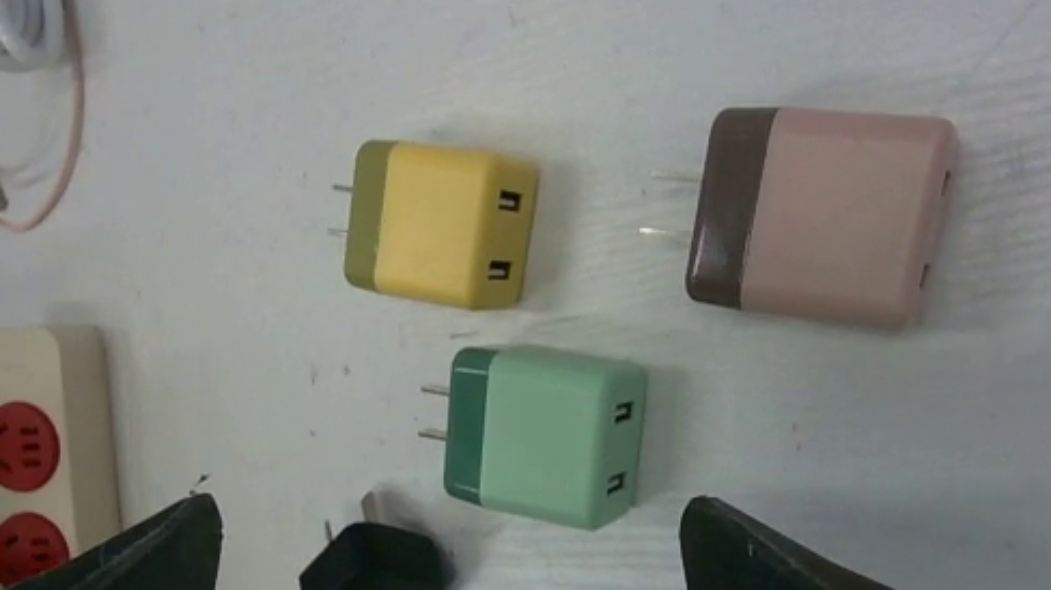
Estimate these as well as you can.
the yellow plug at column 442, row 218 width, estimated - 49 millimeters.
